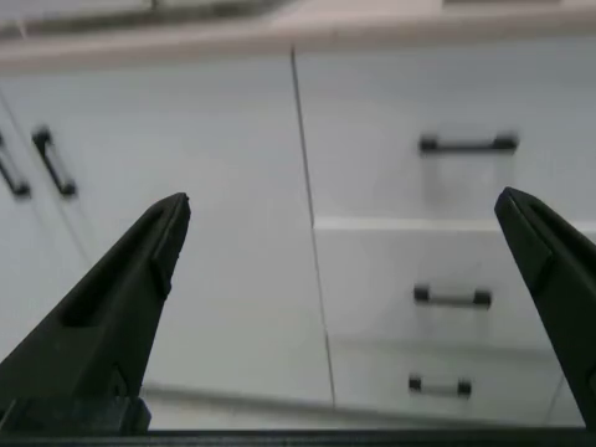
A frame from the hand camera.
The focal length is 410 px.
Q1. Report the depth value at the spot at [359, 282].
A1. 0.567 m.

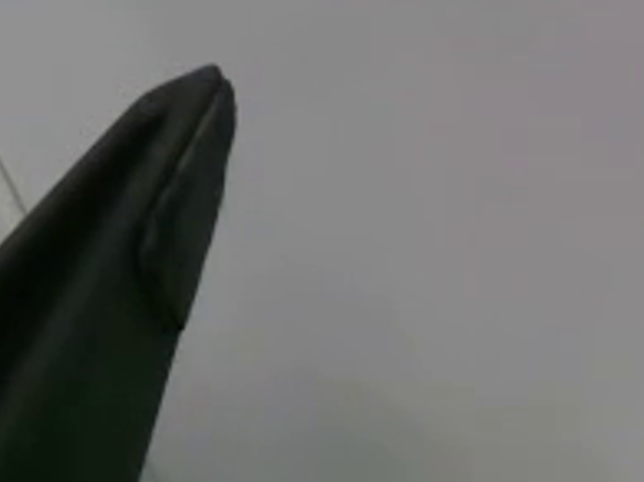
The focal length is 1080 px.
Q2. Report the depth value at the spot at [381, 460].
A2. 0.508 m.

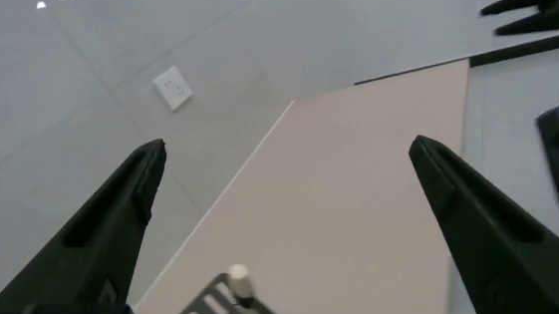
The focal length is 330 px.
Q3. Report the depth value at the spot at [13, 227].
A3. 0.529 m.

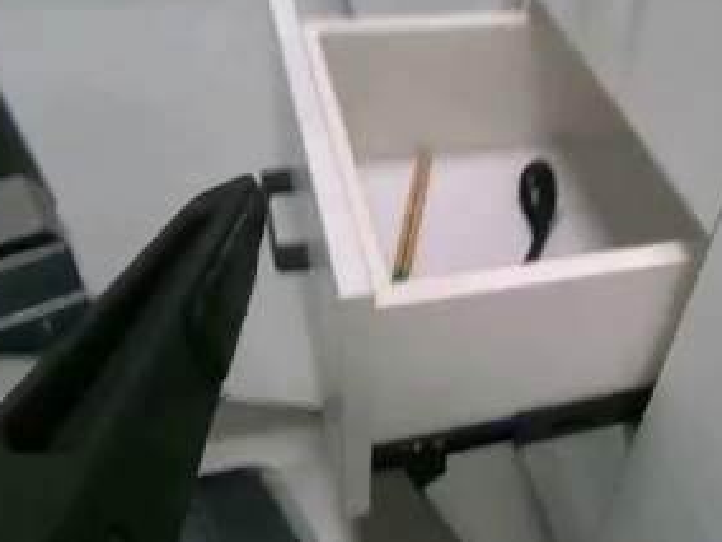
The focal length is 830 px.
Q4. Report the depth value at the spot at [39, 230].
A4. 0.494 m.

